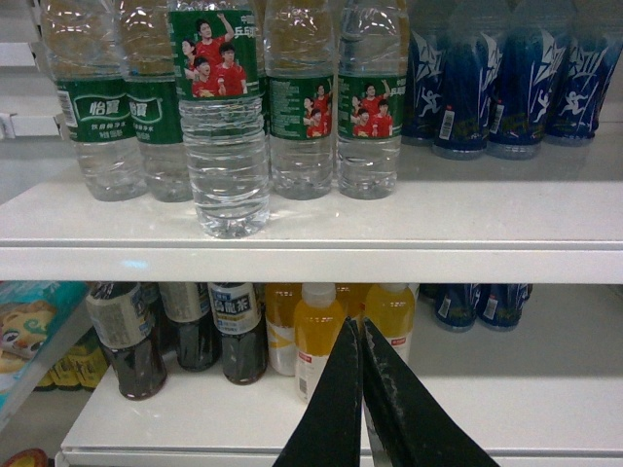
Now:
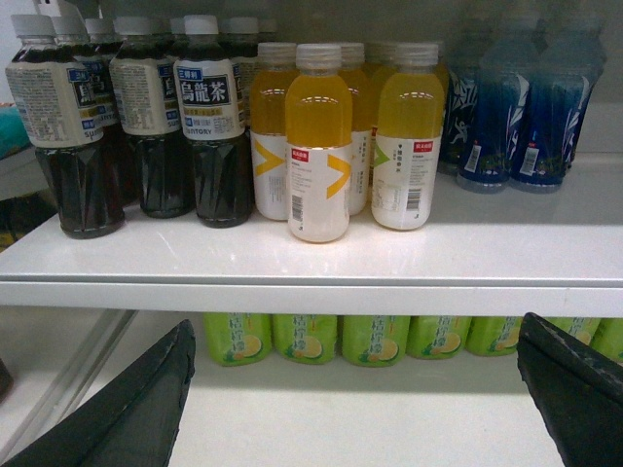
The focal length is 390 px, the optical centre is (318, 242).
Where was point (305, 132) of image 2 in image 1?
[309, 342]
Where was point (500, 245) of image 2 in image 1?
[459, 404]
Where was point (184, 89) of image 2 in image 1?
[216, 304]
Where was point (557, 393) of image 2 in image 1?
on the gripper
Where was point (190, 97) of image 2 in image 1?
[221, 309]
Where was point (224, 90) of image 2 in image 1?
[246, 303]
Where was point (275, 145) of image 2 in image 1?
[285, 333]
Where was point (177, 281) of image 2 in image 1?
[214, 449]
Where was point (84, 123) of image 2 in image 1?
[140, 326]
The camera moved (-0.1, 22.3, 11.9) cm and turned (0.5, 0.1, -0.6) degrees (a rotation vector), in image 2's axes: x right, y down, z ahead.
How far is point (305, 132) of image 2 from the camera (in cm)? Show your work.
In image 1: (309, 342)
Lens distortion: small
Corrected for the turn = (309, 342) rotated by (-0.5, -0.1, 0.6) degrees = (307, 346)
Disparity in y = 346 − 132 = 214 px
Pixels from centre = 346 − 242 = 104 px
Depth = (focal length × move down − pixels from centre × move ahead) / disparity = (390 × 22.3 − 104 × 11.9) / 214 = (8697 − 1237.6) / 214 = 7459.4 / 214 = 34.9 cm
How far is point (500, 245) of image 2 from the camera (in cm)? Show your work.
In image 1: (459, 404)
Lens distortion: small
Corrected for the turn = (459, 404) rotated by (-0.5, -0.1, 0.6) degrees = (457, 409)
Disparity in y = 409 − 245 = 164 px
Pixels from centre = 409 − 242 = 167 px
Depth = (focal length × move down − pixels from centre × move ahead) / disparity = (390 × 22.3 − 167 × 11.9) / 164 = (8697 − 1987.3) / 164 = 6709.7 / 164 = 40.9 cm
